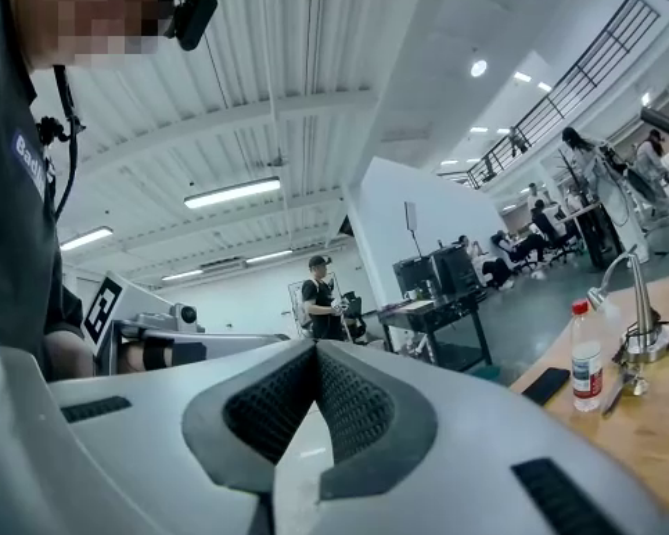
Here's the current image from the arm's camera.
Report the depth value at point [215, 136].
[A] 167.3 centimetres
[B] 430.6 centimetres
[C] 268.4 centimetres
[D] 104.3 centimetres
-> [A]
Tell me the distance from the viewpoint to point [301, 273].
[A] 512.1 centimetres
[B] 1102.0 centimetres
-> [A]
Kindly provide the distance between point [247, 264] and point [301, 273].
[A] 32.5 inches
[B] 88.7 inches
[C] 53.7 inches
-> [C]
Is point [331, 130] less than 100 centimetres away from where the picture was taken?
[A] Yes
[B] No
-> [B]
